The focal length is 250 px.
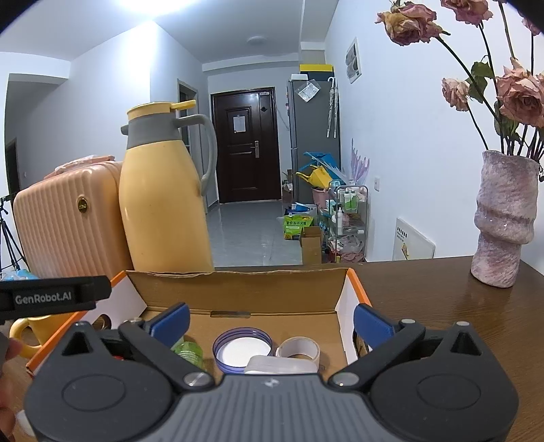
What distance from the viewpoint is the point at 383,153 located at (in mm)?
1423

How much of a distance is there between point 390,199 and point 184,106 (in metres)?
1.362

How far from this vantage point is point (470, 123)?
1.874 ft

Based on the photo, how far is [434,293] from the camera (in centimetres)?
34.6

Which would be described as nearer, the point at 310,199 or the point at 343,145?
the point at 343,145

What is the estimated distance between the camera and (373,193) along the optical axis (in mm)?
1680

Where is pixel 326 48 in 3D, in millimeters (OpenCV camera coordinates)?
(698, -2572, 2499)

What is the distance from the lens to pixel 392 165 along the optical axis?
1304 mm

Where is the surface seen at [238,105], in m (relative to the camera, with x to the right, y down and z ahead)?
(-0.594, -2.440, 3.916)

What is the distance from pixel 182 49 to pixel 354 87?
262.3cm

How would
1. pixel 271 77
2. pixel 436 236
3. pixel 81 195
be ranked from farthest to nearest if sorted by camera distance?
1. pixel 271 77
2. pixel 436 236
3. pixel 81 195

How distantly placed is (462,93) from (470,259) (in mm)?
352

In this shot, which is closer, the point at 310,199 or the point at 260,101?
the point at 310,199

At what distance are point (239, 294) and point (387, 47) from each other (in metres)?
1.529

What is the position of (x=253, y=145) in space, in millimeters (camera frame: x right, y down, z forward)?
(-330, -1740, 4134)

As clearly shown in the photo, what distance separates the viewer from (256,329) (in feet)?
0.947

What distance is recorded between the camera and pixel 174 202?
13.18 inches

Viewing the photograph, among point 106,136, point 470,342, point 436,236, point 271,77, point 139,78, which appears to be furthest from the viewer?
point 271,77

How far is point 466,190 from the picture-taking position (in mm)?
667

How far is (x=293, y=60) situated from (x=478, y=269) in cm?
440.3

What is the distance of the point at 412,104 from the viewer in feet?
3.081

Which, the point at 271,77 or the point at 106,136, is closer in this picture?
the point at 106,136

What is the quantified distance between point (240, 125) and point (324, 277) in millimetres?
4331
